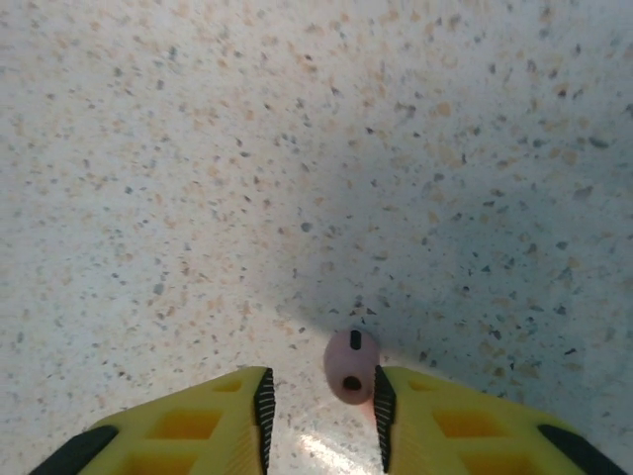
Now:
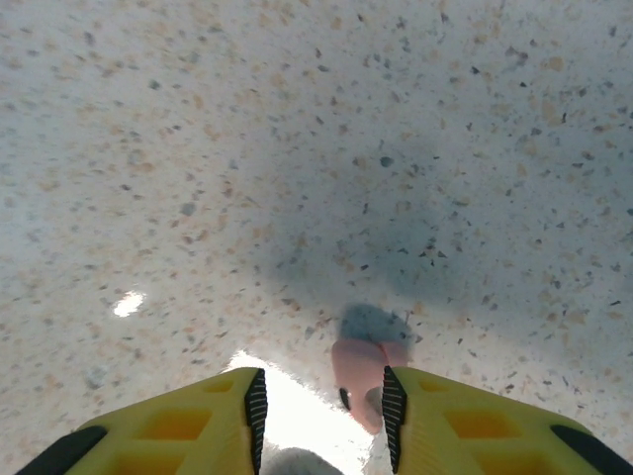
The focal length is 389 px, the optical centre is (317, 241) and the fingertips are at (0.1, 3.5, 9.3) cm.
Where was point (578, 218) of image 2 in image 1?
[503, 259]
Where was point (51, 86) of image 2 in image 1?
[66, 203]
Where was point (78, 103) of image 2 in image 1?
[82, 213]
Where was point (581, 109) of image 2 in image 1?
[479, 147]
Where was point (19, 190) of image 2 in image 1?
[48, 286]
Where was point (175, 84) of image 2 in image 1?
[142, 187]
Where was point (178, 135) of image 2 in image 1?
[147, 227]
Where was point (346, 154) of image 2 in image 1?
[272, 225]
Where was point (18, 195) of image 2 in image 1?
[48, 290]
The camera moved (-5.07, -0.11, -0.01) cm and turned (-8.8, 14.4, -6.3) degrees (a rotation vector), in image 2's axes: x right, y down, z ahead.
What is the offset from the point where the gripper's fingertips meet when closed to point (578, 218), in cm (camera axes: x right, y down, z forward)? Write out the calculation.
Match in image 1: (503, 259)
Lens distortion: small
Corrected for the turn = (503, 259) rotated by (8.8, -14.4, 6.3) degrees = (394, 213)
Shift in x = 394 - 578 = -184 px
Pixels from centre = 394 - 317 = 77 px
Depth = (focal length * move right - pixels from centre * move ahead) / shift = (389 * (-5.07) - 77 * (-0.01)) / (-184) = (-1972.23 - (-0.77)) / (-184) = -1971.46 / (-184) = 10.7 cm
Right of the camera = (x - centre x) * depth / focal length = (578 - 317) * 10.7 / 389 = 7.2 cm
Down from the camera = (y - centre y) * depth / focal length = (218 - 241) * 10.7 / 389 = -0.6 cm
From the fingertips = (right, down, depth) - fingertips = (7.2, -0.6, 10.7) - (0.1, 3.5, 9.3) = (7.1, -4.1, 1.4) cm
Would the fingertips close on that exact spot? no
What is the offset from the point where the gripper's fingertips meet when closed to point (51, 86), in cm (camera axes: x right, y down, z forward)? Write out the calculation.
Match in image 1: (66, 203)
Lens distortion: small
Corrected for the turn = (66, 203) rotated by (8.8, -14.4, 6.3) degrees = (-106, 82)
Shift in x = -106 - 51 = -157 px
Pixels from centre = -106 - 317 = -423 px
Depth = (focal length * move right - pixels from centre * move ahead) / shift = (389 * (-5.07) - (-423) * (-0.01)) / (-157) = (-1972.23 - 4.23) / (-157) = -1976.46 / (-157) = 12.6 cm
Right of the camera ≈ -8.8 cm
Down from the camera ≈ -5.1 cm
From the fingertips = (right, down, depth) - fingertips = (-8.8, -5.1, 12.6) - (0.1, 3.5, 9.3) = (-8.9, -8.6, 3.3) cm
Would the fingertips close on that exact spot? no
